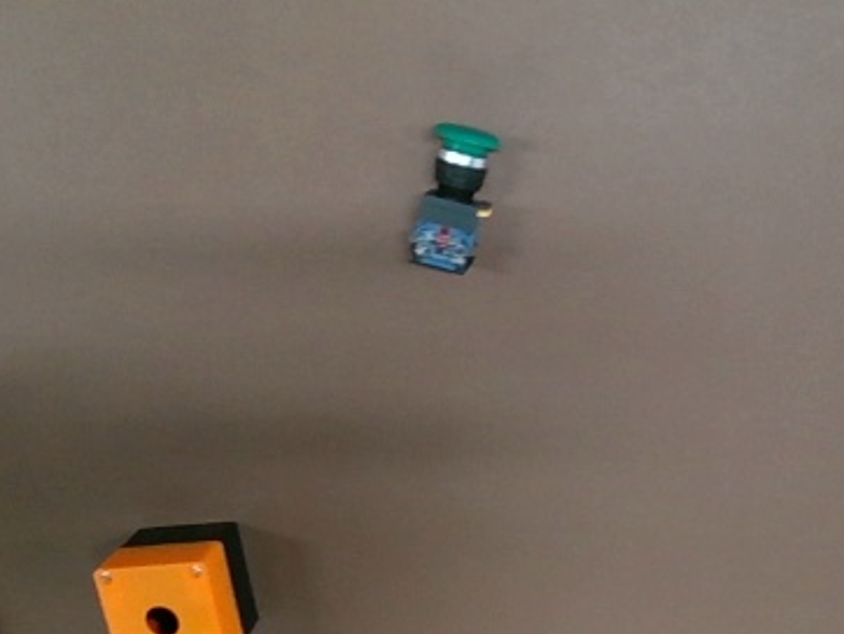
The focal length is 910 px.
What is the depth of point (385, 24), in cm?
50.0
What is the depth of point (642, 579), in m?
0.608
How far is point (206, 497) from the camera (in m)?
0.603
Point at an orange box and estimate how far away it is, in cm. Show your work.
Pixel: (178, 618)
Endpoints: (103, 609), (249, 594)
Size in the image = √((249 - 103)² + (609 - 594)²) = 147 px
True size ≈ 9.0 cm
Depth = focal length · true size / size in the image = 910 · 9.0 / 147 = 55.7 cm
